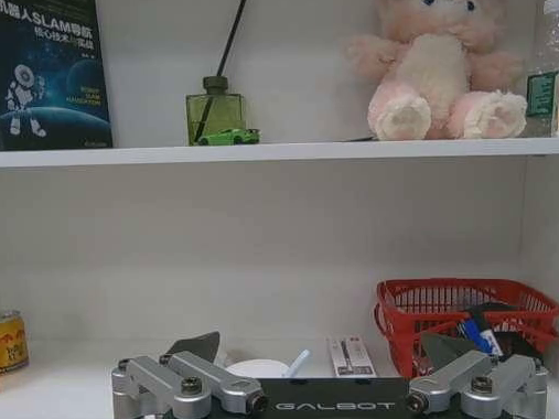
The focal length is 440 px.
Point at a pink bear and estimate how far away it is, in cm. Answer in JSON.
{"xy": [436, 66], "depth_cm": 59.0}
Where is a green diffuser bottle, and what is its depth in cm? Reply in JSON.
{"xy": [215, 113], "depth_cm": 69.6}
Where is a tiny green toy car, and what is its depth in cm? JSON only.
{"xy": [237, 136], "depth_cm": 49.2}
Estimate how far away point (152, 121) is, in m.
0.742
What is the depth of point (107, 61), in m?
0.726
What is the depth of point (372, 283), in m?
0.776
